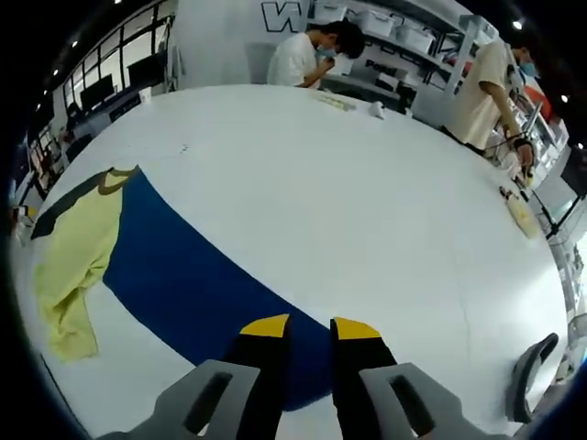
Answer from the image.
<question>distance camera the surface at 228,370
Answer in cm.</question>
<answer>5.2 cm.</answer>
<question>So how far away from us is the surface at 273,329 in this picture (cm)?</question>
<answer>8.9 cm.</answer>
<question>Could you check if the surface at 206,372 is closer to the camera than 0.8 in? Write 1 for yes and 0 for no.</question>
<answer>0</answer>
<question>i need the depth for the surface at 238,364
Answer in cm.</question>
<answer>6.0 cm.</answer>
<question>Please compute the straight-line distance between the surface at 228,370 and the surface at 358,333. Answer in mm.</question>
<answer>62 mm.</answer>
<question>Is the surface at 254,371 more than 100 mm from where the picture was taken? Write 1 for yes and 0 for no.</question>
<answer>0</answer>
